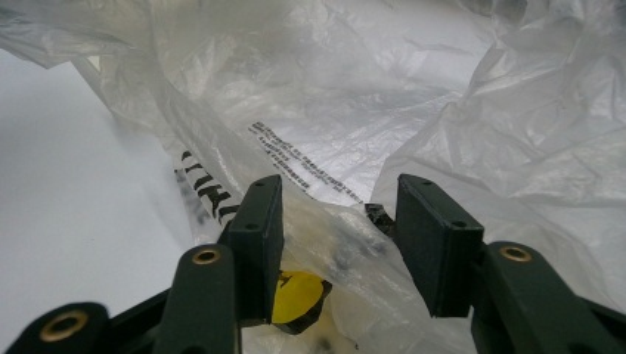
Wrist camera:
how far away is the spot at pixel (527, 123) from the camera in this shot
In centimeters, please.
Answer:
roughly 22.7 cm
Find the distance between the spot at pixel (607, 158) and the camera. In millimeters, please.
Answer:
roughly 202 mm
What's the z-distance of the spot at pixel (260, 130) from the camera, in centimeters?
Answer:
roughly 24.8 cm
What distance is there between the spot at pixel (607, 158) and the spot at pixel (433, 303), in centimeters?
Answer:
roughly 20.7 cm
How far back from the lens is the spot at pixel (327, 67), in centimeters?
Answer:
roughly 25.6 cm
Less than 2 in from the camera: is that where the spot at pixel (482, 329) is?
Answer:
no
